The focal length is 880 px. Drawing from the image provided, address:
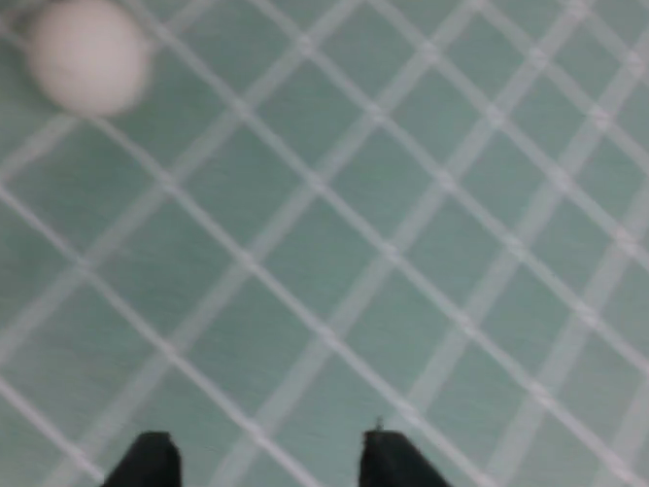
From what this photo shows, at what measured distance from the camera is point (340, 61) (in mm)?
336

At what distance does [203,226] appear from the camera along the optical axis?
0.940ft

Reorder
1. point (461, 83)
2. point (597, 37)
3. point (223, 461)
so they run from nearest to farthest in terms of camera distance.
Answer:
point (223, 461), point (461, 83), point (597, 37)

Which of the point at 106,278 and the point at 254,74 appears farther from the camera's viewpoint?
the point at 254,74

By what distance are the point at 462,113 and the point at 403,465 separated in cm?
25.9

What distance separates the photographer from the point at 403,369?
293mm

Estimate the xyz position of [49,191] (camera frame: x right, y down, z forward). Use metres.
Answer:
(-0.086, -0.016, 0.271)

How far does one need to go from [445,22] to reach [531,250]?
0.101m

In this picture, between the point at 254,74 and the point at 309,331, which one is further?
the point at 254,74

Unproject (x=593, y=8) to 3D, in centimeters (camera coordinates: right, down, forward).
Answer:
(11.7, -10.3, 40.2)

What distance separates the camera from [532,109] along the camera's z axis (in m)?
0.362

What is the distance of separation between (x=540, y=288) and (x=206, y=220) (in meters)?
0.127

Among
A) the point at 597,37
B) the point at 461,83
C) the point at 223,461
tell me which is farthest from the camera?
the point at 597,37

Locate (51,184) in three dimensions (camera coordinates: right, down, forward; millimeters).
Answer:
(-86, -19, 272)

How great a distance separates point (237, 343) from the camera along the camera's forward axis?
27.4 centimetres

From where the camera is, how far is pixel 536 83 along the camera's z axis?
14.55 inches

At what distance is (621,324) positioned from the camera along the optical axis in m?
0.335

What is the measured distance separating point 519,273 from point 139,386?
0.483 feet

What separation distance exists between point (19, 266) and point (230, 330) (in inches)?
2.66

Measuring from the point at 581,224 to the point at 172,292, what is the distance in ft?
0.544

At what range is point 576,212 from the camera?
349mm

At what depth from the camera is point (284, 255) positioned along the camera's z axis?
0.293 m

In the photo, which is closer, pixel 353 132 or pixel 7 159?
pixel 7 159
